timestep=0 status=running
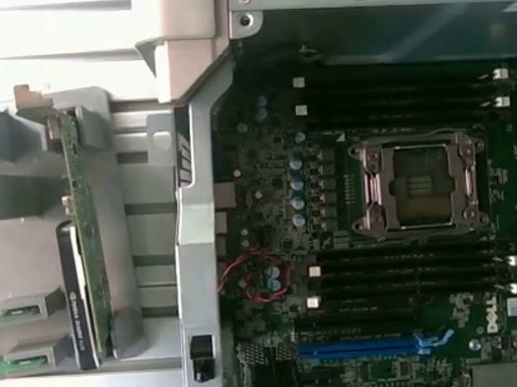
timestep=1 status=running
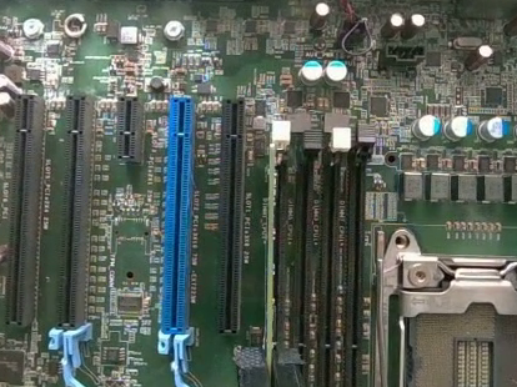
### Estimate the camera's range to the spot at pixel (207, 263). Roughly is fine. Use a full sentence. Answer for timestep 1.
The camera sees the spot at pixel (207, 263) at a depth of 20 centimeters.

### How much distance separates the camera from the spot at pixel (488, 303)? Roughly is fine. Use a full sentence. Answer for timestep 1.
Relative to the camera, the spot at pixel (488, 303) sits at a depth of 19 centimeters.

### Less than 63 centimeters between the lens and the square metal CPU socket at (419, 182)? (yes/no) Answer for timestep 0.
Yes.

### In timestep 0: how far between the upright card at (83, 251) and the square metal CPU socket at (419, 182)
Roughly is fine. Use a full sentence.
The distance of the upright card at (83, 251) from the square metal CPU socket at (419, 182) is about 24 centimeters.

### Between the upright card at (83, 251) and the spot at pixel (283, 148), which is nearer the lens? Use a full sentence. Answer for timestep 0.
Of the spot at pixel (283, 148) and the upright card at (83, 251), the lower depth value goes to the upright card at (83, 251).

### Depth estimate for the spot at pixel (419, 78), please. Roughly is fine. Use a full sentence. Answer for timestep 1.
In camera coordinates, the spot at pixel (419, 78) has a depth of 20 centimeters.

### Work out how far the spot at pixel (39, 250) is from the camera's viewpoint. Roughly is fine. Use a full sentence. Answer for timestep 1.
Seen from the camera, the spot at pixel (39, 250) lies at a depth of 19 centimeters.

